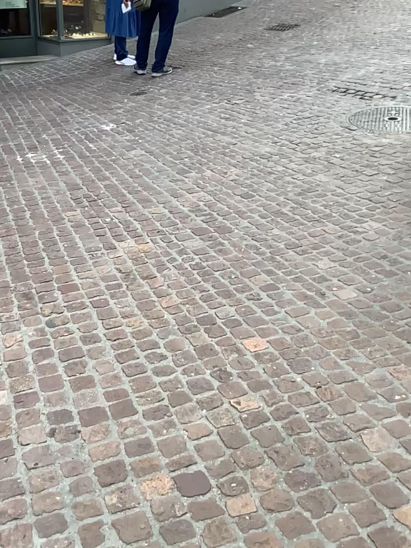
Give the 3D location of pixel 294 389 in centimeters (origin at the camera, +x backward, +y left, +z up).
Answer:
(-253, -32, -42)

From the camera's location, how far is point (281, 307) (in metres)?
3.11

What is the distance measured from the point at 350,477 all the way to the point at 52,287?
181cm

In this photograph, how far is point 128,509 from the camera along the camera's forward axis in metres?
2.01

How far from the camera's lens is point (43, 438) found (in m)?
2.32

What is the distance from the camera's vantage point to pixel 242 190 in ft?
14.8

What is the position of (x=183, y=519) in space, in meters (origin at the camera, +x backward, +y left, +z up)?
(-1.97, 0.06, -0.70)

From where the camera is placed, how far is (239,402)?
2470 mm

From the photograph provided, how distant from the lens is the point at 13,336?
116 inches

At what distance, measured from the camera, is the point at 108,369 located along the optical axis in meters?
2.70

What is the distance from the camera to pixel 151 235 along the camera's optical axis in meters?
3.92

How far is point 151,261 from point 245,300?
658mm

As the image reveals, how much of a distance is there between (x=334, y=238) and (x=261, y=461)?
1.86 m

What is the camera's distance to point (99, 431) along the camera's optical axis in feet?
7.70

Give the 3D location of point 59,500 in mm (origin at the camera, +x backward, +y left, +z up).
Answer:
(-2056, 437, -679)
